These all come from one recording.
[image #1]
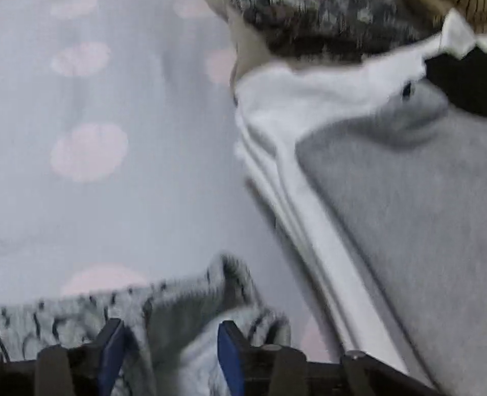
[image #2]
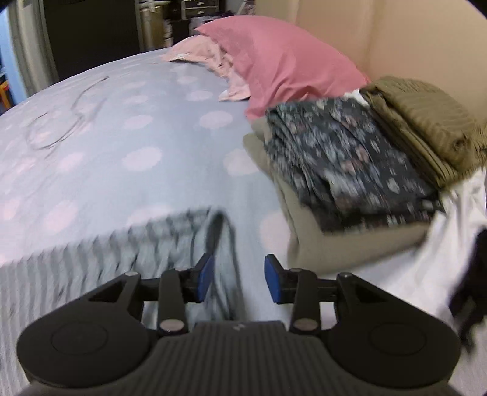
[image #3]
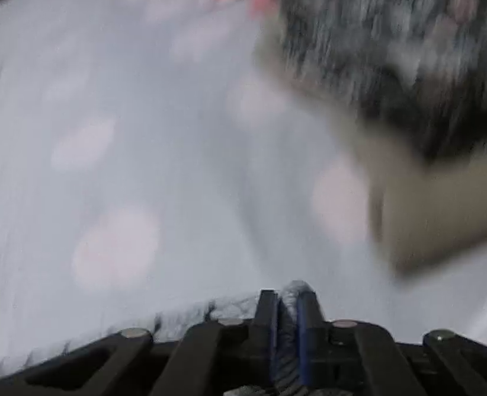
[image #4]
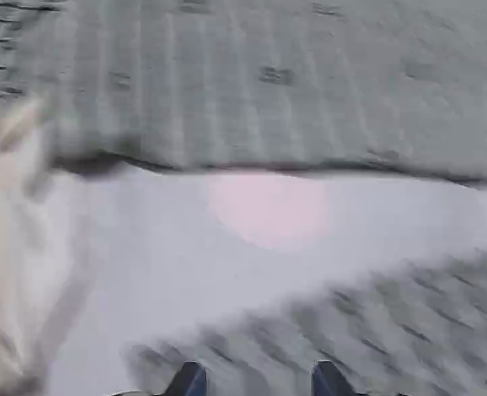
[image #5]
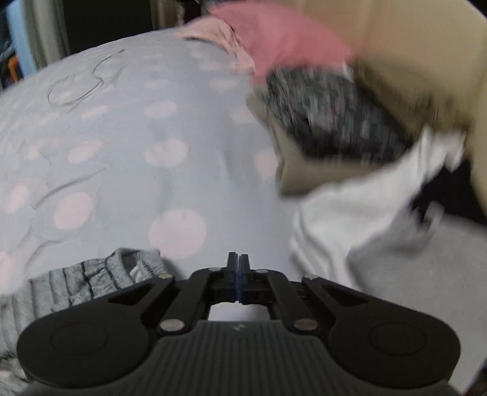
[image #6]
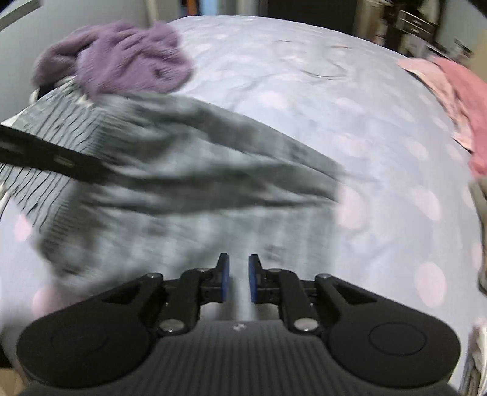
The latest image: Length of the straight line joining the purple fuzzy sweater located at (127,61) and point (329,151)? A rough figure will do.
456 mm.
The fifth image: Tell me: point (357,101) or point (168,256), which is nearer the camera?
Point (168,256).
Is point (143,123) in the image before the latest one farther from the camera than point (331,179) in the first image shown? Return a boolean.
True
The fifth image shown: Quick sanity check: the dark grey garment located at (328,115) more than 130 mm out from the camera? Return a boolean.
True
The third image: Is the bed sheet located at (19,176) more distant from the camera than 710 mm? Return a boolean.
False
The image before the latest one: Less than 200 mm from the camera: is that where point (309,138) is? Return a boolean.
False
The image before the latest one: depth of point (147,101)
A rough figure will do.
452 mm.
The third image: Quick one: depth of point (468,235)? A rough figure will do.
216 mm.
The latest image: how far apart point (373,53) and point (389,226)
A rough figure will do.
942 mm.
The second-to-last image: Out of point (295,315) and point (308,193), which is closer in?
Point (295,315).
